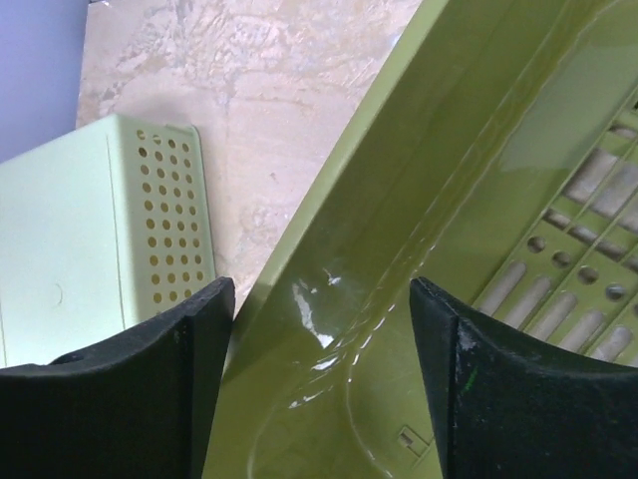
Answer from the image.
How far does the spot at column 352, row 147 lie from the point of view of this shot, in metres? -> Roughly 0.129 m from the viewpoint.
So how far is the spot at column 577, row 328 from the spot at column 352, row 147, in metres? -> Straight line: 0.185 m.
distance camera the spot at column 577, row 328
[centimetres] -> Looks like 22.3 cm.
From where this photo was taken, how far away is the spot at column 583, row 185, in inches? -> Close to 8.9 in.
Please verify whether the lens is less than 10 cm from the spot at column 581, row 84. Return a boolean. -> False
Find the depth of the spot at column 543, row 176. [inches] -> Approximately 9.2 in.
